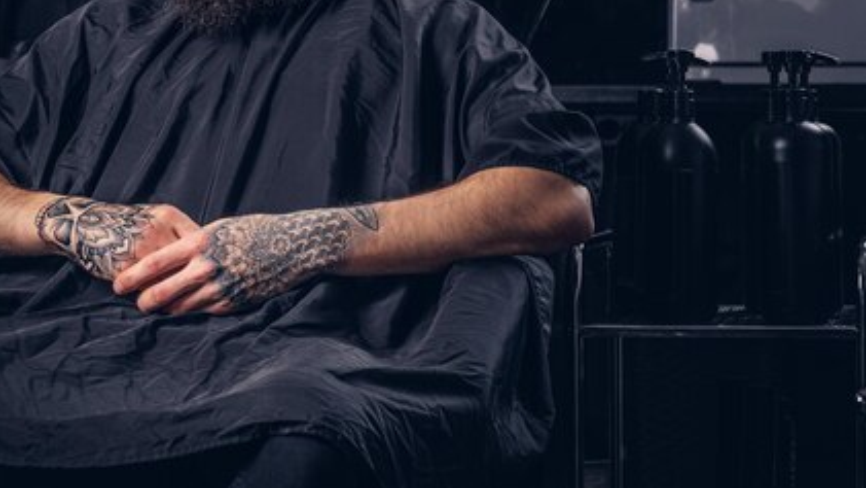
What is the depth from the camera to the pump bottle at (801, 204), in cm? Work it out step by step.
Edge pixels: (792, 50), (796, 322)
Physical size across the view ~ 34.8 cm
Size in the image = sqrt((796 - 792)**2 + (322 - 50)**2) = 272 px
Focal length ~ 1760 px
Depth = focal length * physical size / size in the image = 1760 * 34.8 / 272 = 225.2 cm
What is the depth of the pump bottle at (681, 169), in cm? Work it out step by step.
Edge pixels: (676, 50), (676, 322)
Physical size across the view ~ 35.2 cm
Size in the image = 322 - 50 = 272 px
Depth = focal length * physical size / size in the image = 1760 * 35.2 / 272 = 227.8 cm
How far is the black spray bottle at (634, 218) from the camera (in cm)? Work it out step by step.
Edge pixels: (641, 88), (626, 318)
Physical size across the view ~ 30.7 cm
Size in the image = sqrt((641 - 626)**2 + (318 - 88)**2) = 230 px
Depth = focal length * physical size / size in the image = 1760 * 30.7 / 230 = 234.9 cm
